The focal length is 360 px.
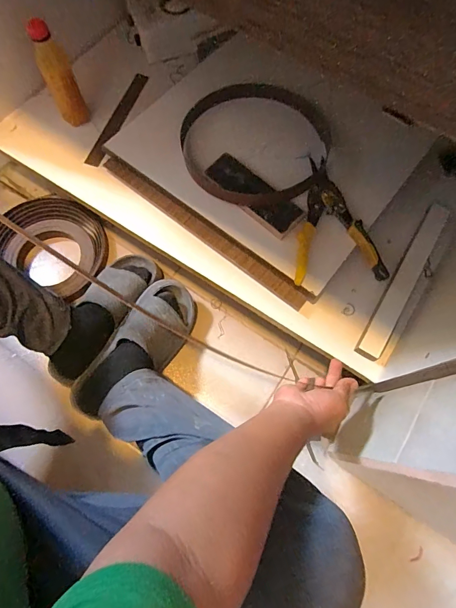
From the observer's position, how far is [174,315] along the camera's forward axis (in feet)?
2.202

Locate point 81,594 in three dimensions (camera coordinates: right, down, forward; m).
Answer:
(-0.080, 0.159, 0.197)

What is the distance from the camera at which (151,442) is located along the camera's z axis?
494 mm

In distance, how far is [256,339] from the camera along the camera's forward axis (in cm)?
72.9

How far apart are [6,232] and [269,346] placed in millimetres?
594

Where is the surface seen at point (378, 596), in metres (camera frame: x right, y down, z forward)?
(0.246, 0.479, 0.592)

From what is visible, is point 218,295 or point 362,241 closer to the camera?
point 362,241

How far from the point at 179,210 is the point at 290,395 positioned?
0.359 m

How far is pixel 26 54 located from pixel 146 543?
930 millimetres

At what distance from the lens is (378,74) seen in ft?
2.159

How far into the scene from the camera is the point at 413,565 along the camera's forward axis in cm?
60.6

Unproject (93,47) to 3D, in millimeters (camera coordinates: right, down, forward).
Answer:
(-280, -536, 756)

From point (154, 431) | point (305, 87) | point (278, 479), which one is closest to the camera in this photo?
point (278, 479)

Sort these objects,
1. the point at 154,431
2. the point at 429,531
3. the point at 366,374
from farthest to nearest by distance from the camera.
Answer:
1. the point at 429,531
2. the point at 366,374
3. the point at 154,431

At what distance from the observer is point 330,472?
24.86 inches

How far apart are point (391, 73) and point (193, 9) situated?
0.398m

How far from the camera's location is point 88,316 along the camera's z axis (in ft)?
2.101

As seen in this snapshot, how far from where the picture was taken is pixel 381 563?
61.0 centimetres

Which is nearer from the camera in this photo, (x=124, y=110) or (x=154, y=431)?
(x=154, y=431)

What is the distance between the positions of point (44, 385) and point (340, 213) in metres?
0.625

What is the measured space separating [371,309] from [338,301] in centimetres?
5.5

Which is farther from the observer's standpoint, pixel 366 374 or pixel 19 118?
pixel 19 118

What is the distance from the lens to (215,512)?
0.895 feet
